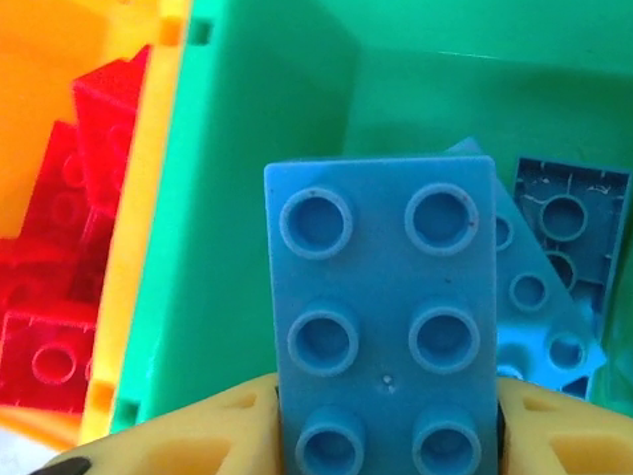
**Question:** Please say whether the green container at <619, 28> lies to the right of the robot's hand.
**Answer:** Yes

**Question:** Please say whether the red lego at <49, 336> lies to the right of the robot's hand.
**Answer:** No

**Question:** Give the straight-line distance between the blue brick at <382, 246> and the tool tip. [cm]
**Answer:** 3.7 cm

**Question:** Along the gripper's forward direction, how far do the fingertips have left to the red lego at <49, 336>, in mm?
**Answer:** 64 mm

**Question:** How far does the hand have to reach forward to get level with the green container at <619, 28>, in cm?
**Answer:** 6.5 cm

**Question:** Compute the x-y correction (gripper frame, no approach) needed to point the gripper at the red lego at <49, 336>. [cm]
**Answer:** Left 11.0 cm and down 3.8 cm

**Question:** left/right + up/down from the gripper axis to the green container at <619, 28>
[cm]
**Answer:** Right 5.6 cm and up 5.6 cm

